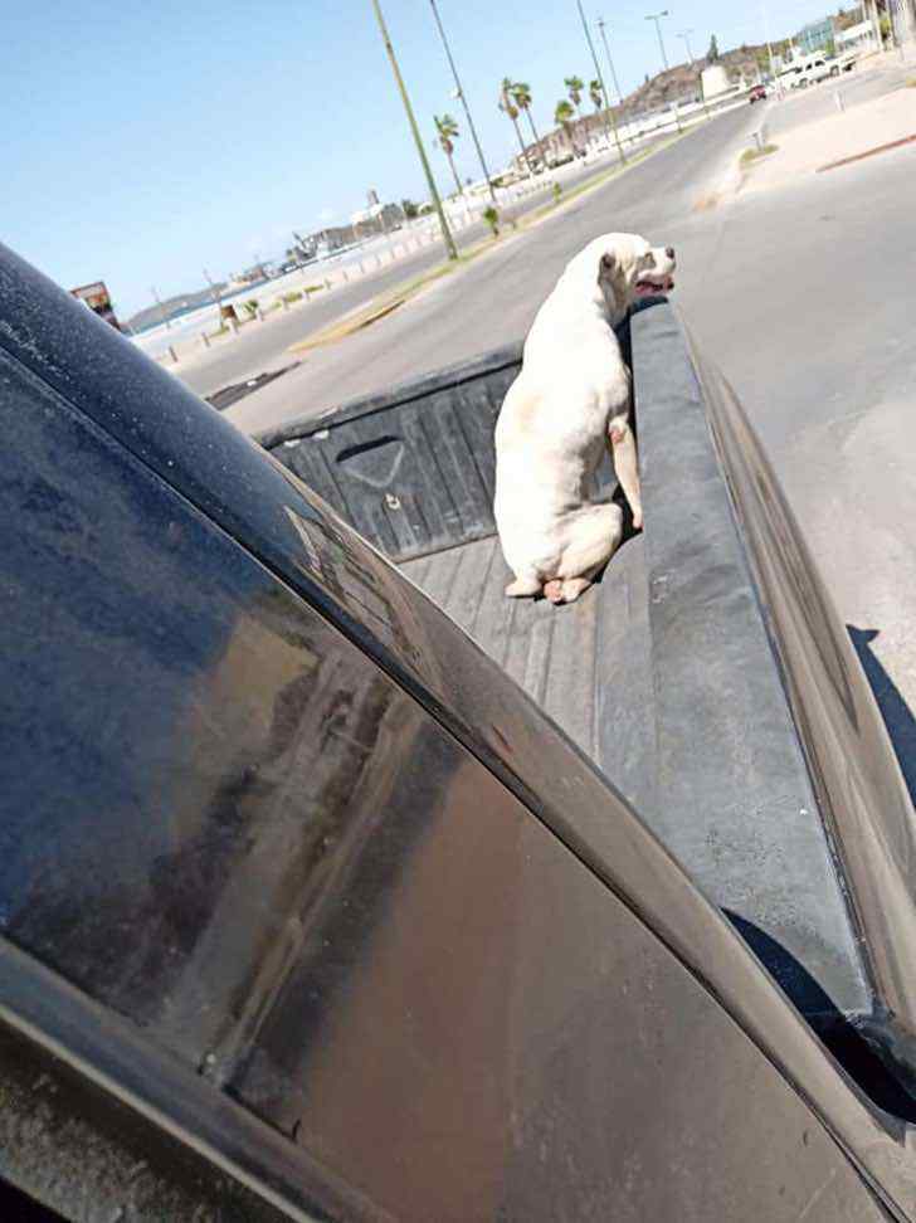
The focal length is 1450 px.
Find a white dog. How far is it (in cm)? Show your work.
Pixel: (571, 423)
Endpoints: (536, 594), (612, 234)
Size in pixels = √((612 − 536)² + (594 − 234)²) = 368 px
Actual size ≈ 70.0 cm
Depth = focal length × actual size ÷ size in pixels = 1450 × 70.0 ÷ 368 = 275.8 cm
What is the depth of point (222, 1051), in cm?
114.0
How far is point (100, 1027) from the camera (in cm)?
112.4
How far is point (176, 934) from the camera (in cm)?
114.1
